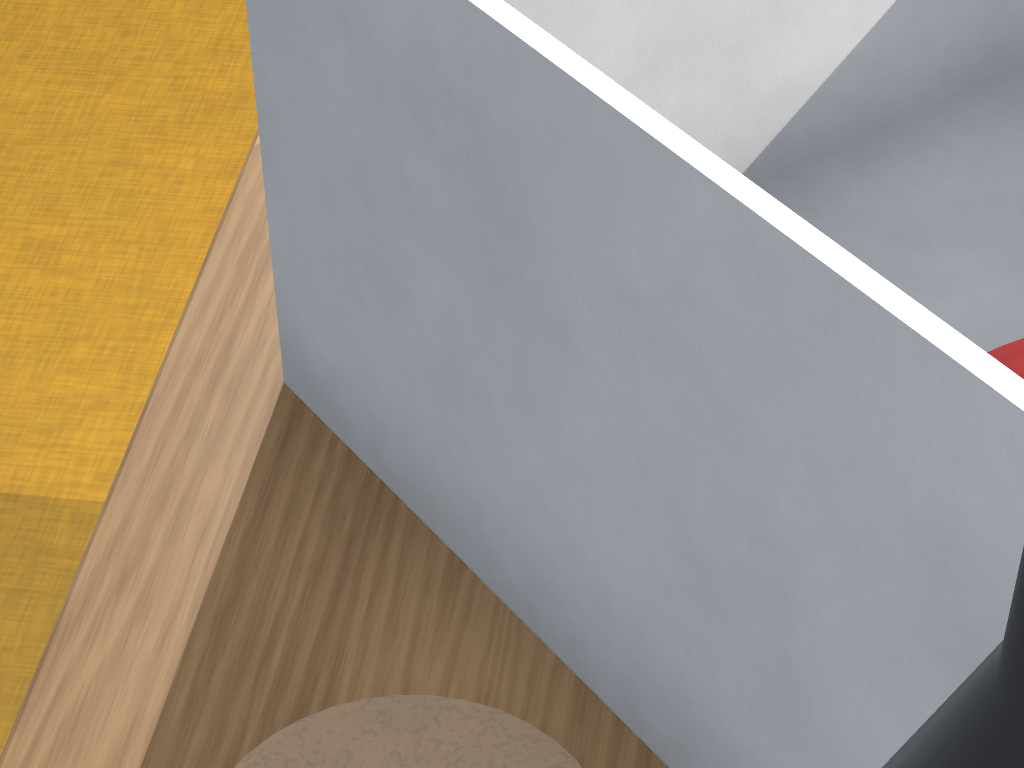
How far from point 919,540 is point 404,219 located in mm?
177

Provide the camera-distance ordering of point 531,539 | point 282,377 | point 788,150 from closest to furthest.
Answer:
point 531,539 → point 282,377 → point 788,150

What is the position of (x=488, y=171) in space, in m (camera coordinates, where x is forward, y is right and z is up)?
(0.535, -0.005, 0.046)

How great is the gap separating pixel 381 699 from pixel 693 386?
0.135 metres

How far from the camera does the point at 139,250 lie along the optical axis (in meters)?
2.297

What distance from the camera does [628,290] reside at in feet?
1.654

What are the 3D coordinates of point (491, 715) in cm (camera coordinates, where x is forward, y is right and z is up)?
(58.3, -0.5, -7.8)

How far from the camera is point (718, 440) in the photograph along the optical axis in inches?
19.57

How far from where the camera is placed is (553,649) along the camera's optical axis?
0.603m

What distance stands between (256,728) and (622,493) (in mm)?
112

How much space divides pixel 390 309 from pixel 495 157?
3.40 inches

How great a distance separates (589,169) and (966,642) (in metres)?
0.123

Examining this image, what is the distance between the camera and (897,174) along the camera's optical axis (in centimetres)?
75.2

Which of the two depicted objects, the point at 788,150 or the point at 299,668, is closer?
the point at 299,668

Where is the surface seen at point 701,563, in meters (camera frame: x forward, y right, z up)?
(0.523, 0.040, -0.038)

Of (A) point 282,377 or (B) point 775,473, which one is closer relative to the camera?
(B) point 775,473

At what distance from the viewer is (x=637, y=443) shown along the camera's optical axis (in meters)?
0.526

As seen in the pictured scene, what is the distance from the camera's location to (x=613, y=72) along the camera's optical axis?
68.9 centimetres

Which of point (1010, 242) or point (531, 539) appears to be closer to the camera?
point (531, 539)

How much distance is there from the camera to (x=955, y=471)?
43.2 centimetres

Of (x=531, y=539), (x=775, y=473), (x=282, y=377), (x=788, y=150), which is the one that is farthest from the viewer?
(x=788, y=150)

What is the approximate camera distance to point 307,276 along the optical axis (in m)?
0.642

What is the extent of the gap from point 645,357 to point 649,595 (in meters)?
0.066
